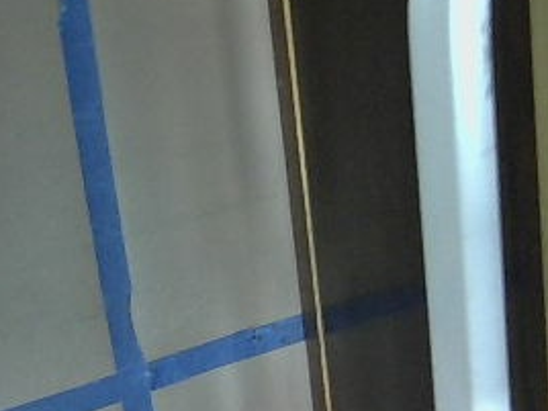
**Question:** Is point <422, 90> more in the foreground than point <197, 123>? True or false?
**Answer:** true

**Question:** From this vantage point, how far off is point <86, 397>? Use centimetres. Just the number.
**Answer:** 31.2

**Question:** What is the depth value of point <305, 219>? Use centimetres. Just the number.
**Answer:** 32.1

